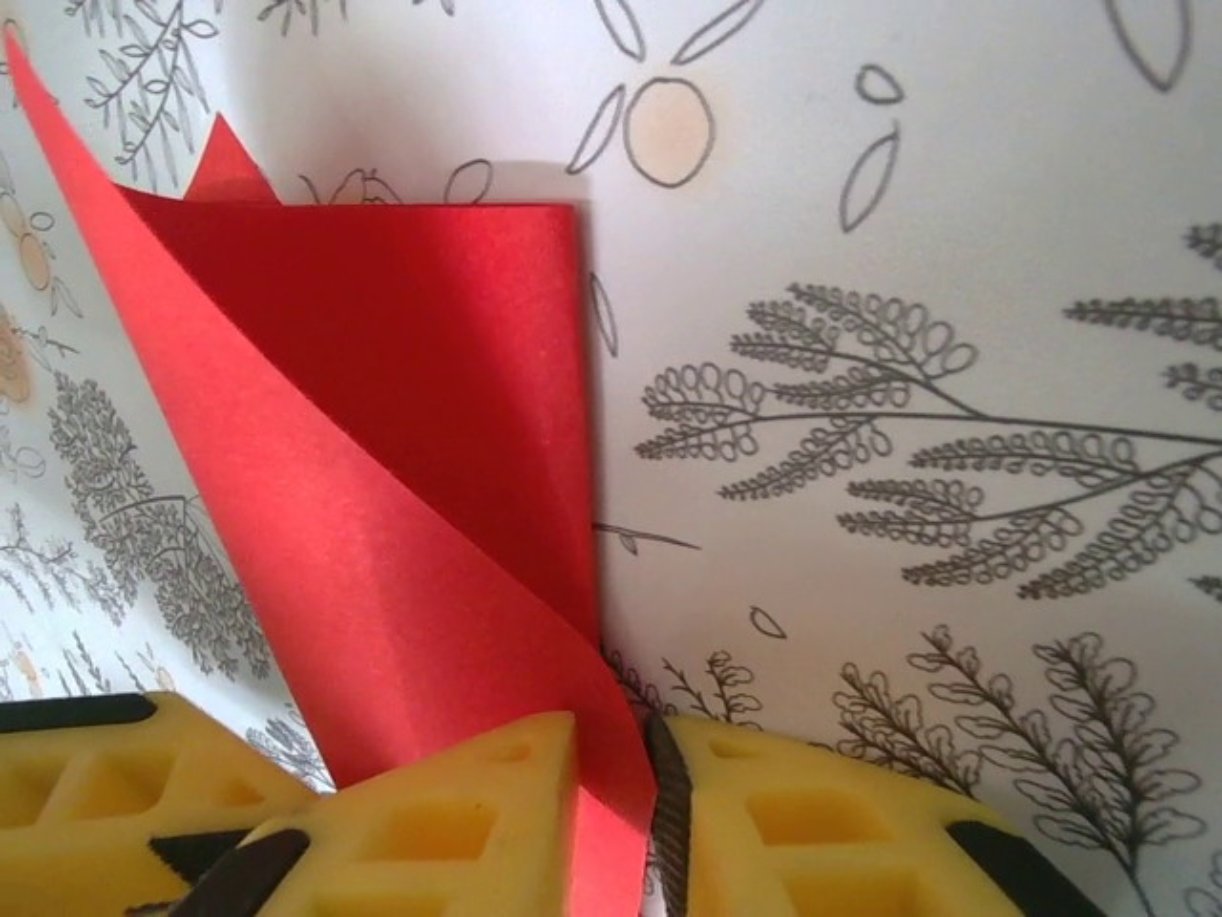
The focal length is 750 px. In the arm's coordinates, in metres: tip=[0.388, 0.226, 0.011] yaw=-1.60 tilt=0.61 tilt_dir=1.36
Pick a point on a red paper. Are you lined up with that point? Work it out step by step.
Red paper: at (367, 371)
Where the gripper would land if it went straight down: (626, 742)
Offset right in the image ≈ -0.026 m
Offset up in the image ≈ 0.046 m
Image right, in the arm's axes = (cos(yaw), sin(yaw)) = (cos(-1.60), sin(-1.60)) = (-0.029, -1.000)
Image up, in the arm's axes = (-sin(yaw), cos(yaw)) = (1.000, -0.029)
Move = offset right · image right + offset up · image up = -0.026 · (-0.029, -1.000) + 0.046 · (1.000, -0.029) = (0.047, 0.025) m
Target = tip + move = (0.388, 0.226) + (0.047, 0.025) = (0.435, 0.251) m
Length of the move = √(0.047² + 0.025²) = 0.053 m
Lined up (within 0.02 m)? 0.053 ≥ 0.02, so no
